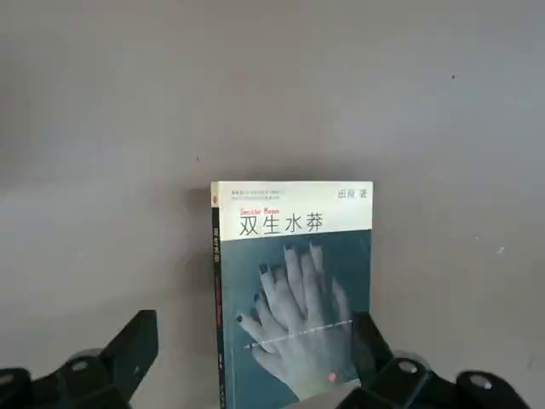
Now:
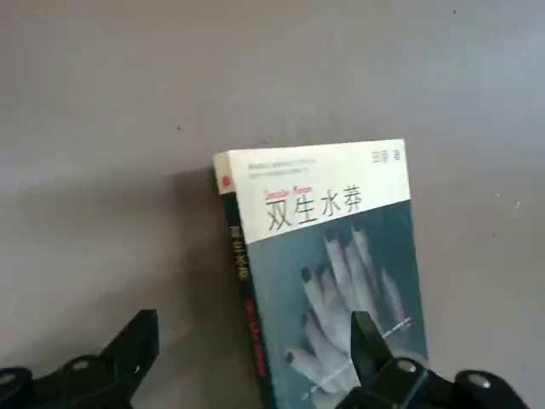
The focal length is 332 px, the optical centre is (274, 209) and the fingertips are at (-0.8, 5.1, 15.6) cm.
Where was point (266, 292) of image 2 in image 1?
[230, 273]
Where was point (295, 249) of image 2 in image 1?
[258, 250]
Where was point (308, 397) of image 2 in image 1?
[249, 348]
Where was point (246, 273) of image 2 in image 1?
[218, 259]
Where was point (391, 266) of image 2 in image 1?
[342, 277]
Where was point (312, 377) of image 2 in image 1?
[255, 336]
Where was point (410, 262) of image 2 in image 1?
[364, 278]
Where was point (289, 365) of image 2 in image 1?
[238, 324]
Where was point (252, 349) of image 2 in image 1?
[216, 307]
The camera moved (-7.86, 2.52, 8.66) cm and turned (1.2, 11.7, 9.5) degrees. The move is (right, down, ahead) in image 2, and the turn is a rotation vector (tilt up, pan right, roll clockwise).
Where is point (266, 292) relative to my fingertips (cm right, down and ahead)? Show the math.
Match in image 1: (230, 273)
Lens distortion: small
Corrected for the turn = (230, 273) rotated by (-1.2, -11.7, -9.5) degrees = (171, 296)
Disparity in x = 171 - 266 = -95 px
Pixels from centre = 171 - 274 = -103 px
Depth = (focal length × move right - pixels from centre × move ahead) / disparity = (332 × (-7.86) - (-103) × 8.66) / (-95) = (-2609.52 - (-891.98)) / (-95) = -1717.54 / (-95) = 18.1 cm
Right of the camera = (x - centre x) × depth / focal length = (266 - 274) × 18.1 / 332 = -0.4 cm
Down from the camera = (y - centre y) × depth / focal length = (292 - 209) × 18.1 / 332 = 4.5 cm
From the fingertips = (right, down, depth) - fingertips = (-0.4, 4.5, 18.1) - (-0.8, 5.1, 15.6) = (0.4, -0.6, 2.5) cm
Would closing now pinch that exact spot? no
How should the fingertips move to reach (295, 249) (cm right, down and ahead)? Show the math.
Match in image 1: (258, 250)
Lens distortion: small
Corrected for the turn = (258, 250) rotated by (-1.2, -11.7, -9.5) degrees = (196, 266)
Disparity in x = 196 - 295 = -99 px
Pixels from centre = 196 - 274 = -78 px
Depth = (focal length × move right - pixels from centre × move ahead) / disparity = (332 × (-7.86) - (-78) × 8.66) / (-99) = (-2609.52 - (-675.48)) / (-99) = -1934.04 / (-99) = 19.5 cm
Right of the camera = (x - centre x) × depth / focal length = (295 - 274) × 19.5 / 332 = 1.2 cm
Down from the camera = (y - centre y) × depth / focal length = (249 - 209) × 19.5 / 332 = 2.3 cm
From the fingertips = (right, down, depth) - fingertips = (1.2, 2.3, 19.5) - (-0.8, 5.1, 15.6) = (2.0, -2.8, 3.9) cm
Would closing now pinch that exact spot? no
